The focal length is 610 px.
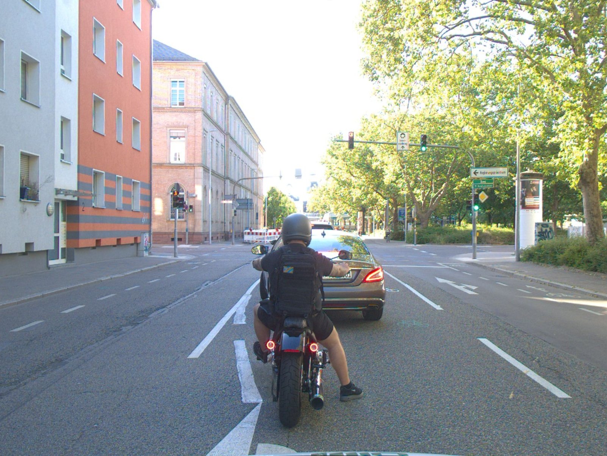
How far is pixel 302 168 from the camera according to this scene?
52008 mm

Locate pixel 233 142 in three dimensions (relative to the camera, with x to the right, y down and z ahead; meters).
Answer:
(-7.37, -8.52, 64.56)

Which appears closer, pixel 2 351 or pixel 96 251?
pixel 2 351

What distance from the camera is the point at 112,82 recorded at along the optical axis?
25.5m

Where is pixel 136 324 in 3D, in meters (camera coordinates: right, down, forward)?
(-2.69, 1.48, 9.98)

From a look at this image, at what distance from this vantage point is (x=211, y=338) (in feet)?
27.9

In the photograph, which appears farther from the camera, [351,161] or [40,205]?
[351,161]

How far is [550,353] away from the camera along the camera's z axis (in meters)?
7.56

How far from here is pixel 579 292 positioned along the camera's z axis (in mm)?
15374

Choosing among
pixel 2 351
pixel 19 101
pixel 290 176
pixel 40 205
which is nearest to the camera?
pixel 2 351

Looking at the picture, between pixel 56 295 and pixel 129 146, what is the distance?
1459 cm

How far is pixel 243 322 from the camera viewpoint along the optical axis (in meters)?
9.87

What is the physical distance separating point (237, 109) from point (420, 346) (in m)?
59.8

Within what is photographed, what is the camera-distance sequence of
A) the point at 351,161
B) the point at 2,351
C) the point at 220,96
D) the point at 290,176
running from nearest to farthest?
1. the point at 2,351
2. the point at 290,176
3. the point at 220,96
4. the point at 351,161

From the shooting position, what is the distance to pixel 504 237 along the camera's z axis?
169 ft

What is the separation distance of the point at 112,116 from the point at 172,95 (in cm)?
2395

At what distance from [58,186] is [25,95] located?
3008mm

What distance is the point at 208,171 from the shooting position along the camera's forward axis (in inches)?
2015

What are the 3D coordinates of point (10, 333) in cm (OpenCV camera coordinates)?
(-435, 148, 928)

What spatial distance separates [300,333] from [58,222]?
61.7ft

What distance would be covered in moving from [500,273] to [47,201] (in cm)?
1522

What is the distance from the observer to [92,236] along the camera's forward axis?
23317 mm

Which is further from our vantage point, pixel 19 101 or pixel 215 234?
pixel 215 234
